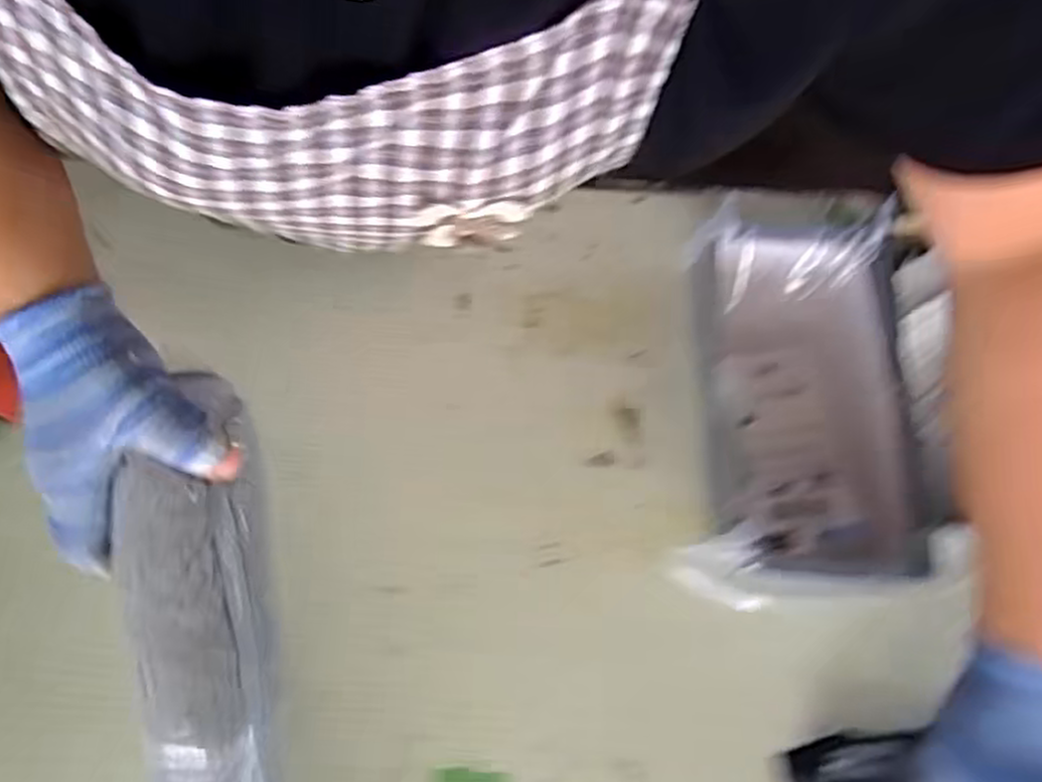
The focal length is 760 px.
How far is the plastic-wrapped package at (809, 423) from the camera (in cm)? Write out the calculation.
Edge pixels: (735, 203), (732, 600)
Physical size ≈ 24.9 cm
Size in the image = sqrt((735 - 732)^2 + (600 - 203)^2) = 397 px
Depth = focal length * physical size / size in the image = 760 * 24.9 / 397 = 47.7 cm
